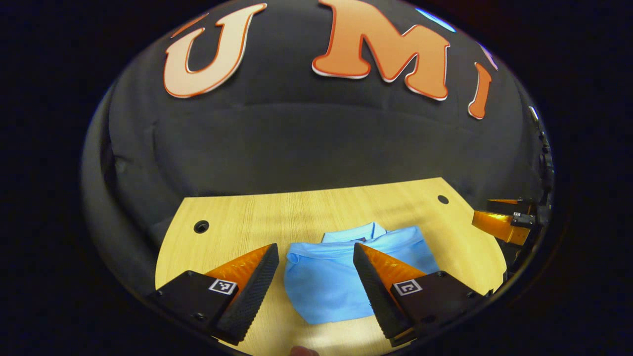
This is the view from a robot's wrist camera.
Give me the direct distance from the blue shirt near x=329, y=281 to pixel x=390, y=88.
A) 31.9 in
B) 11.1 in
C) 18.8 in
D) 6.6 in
C
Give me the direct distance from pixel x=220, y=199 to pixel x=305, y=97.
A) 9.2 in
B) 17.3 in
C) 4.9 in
B
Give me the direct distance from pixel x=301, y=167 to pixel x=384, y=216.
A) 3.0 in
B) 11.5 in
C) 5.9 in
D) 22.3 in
B
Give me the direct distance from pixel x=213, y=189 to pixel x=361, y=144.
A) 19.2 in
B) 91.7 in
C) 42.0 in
A
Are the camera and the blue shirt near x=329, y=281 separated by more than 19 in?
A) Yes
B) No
B
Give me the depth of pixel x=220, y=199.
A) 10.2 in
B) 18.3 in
B
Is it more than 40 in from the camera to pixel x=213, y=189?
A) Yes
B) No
B
